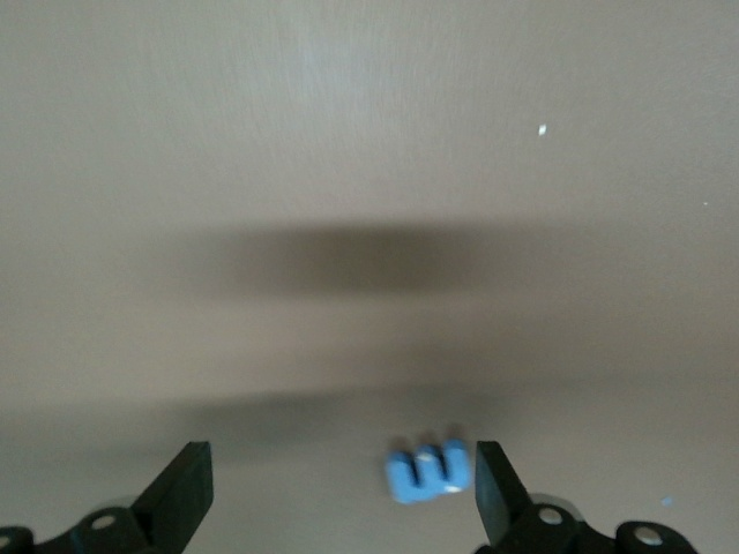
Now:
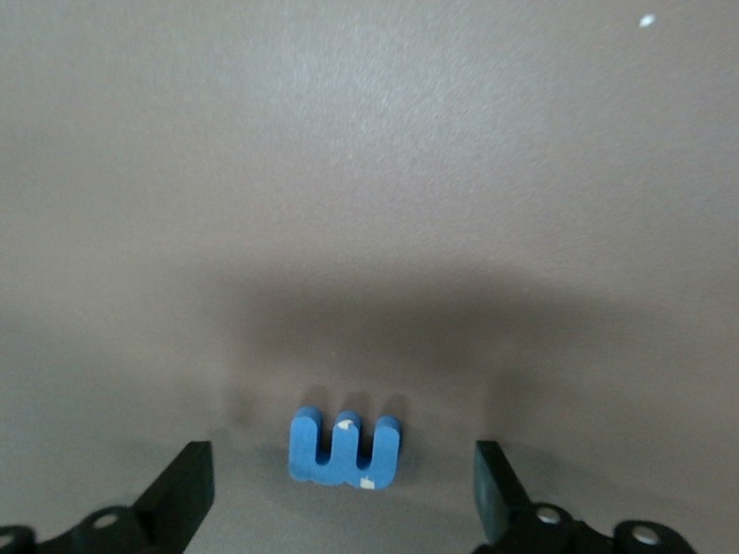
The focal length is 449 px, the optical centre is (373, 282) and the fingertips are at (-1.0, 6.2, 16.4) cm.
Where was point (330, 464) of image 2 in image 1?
[425, 485]
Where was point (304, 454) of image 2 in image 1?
[404, 485]
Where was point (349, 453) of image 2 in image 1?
[435, 474]
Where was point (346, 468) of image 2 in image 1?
[437, 483]
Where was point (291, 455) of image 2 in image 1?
[395, 488]
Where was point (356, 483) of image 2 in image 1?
[446, 491]
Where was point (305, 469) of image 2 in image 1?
[408, 494]
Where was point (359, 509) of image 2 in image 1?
[454, 506]
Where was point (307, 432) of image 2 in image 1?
[403, 471]
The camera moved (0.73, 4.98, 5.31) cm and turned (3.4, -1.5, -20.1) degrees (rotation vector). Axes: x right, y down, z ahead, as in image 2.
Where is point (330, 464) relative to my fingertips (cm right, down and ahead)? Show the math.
Same point in image 1: (425, 485)
Lens distortion: small
Without the rotation = (425, 485) rotated by (-3.4, 1.5, 20.1) degrees = (358, 526)
Disparity in y = 526 − 464 = 62 px
Pixels from centre = 526 − 282 = 244 px
Depth = (focal length × move down − pixels from centre × move ahead) ÷ disparity = (449 × 4.98 − 244 × 5.31) ÷ 62 = (2236.02 − 1295.64) ÷ 62 = 940.38 ÷ 62 = 15.2 cm
Right of the camera = (x − centre x) × depth ÷ focal length = (330 − 373) × 15.2 ÷ 449 = -1.5 cm
Down from the camera = (y − centre y) × depth ÷ focal length = (464 − 282) × 15.2 ÷ 449 = 6.2 cm
From the fingertips = (right, down, depth) − fingertips = (-1.5, 6.2, 15.2) − (-1.0, 6.2, 16.4) = (-0.5, 0.0, -1.2) cm
Is that point where the fingertips would close? yes
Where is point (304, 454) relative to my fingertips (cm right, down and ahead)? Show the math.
Same point in image 1: (404, 485)
Lens distortion: small
Without the rotation = (404, 485) rotated by (-3.4, 1.5, 20.1) degrees = (338, 518)
Disparity in y = 518 − 454 = 64 px
Pixels from centre = 518 − 282 = 236 px
Depth = (focal length × move down − pixels from centre × move ahead) ÷ disparity = (449 × 4.98 − 236 × 5.31) ÷ 64 = (2236.02 − 1253.16) ÷ 64 = 982.86 ÷ 64 = 15.4 cm
Right of the camera = (x − centre x) × depth ÷ focal length = (304 − 373) × 15.4 ÷ 449 = -2.4 cm
Down from the camera = (y − centre y) × depth ÷ focal length = (454 − 282) × 15.4 ÷ 449 = 5.9 cm
From the fingertips = (right, down, depth) − fingertips = (-2.4, 5.9, 15.4) − (-1.0, 6.2, 16.4) = (-1.4, -0.3, -1.0) cm
Is that point where the fingertips would close? yes
